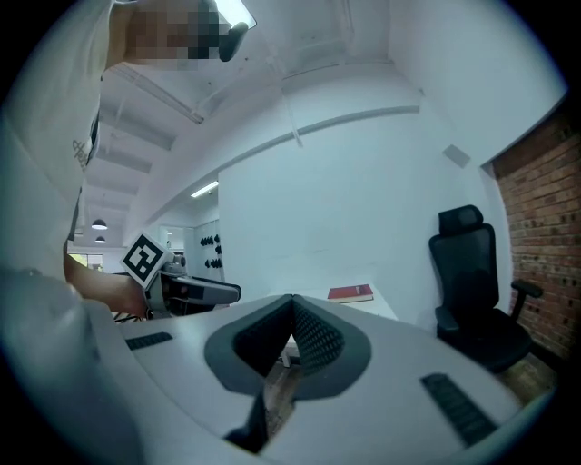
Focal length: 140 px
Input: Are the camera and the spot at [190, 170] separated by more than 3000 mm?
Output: No
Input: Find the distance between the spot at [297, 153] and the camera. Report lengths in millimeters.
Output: Roughly 1095 mm
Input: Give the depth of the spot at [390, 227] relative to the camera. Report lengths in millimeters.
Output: Roughly 819 mm
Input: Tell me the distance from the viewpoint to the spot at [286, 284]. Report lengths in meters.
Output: Roughly 1.048 m
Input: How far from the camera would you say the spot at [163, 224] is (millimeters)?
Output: Roughly 3223 mm
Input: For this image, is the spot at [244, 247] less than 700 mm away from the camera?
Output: No
